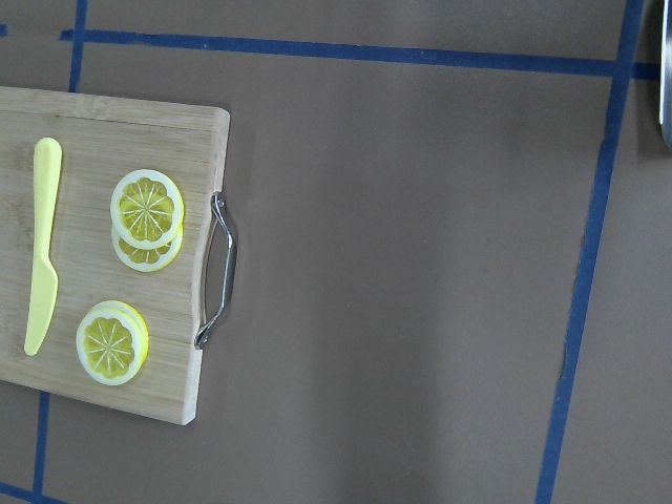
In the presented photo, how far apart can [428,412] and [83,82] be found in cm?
37.0

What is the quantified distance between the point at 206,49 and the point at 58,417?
0.328 metres

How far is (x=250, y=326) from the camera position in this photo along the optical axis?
1.211ft

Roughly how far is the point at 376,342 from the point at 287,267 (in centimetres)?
8.5

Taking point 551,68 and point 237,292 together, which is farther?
point 237,292

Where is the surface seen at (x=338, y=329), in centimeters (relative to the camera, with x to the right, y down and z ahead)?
(0.1, 5.7, 35.4)

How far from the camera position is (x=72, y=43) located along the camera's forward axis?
390mm

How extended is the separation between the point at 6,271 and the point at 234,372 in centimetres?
20.8

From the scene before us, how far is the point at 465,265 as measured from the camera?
33.2cm

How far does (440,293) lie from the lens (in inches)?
13.24

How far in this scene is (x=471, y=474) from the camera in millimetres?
338

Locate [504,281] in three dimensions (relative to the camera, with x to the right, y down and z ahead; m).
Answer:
(0.112, 0.021, 0.326)

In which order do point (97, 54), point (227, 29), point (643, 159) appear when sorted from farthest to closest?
1. point (97, 54)
2. point (227, 29)
3. point (643, 159)

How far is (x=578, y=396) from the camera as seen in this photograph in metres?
0.320

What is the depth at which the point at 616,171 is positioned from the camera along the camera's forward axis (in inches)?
12.10

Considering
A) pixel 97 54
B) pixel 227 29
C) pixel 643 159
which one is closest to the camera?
pixel 643 159

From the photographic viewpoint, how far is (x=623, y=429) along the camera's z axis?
1.033 ft

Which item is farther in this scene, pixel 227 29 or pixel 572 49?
pixel 227 29

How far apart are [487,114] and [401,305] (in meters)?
0.141

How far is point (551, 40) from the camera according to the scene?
1.022 ft

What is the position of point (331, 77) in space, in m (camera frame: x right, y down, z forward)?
(-0.004, -0.123, 0.345)

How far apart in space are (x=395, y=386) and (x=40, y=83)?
0.374m

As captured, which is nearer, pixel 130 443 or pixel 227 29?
pixel 227 29
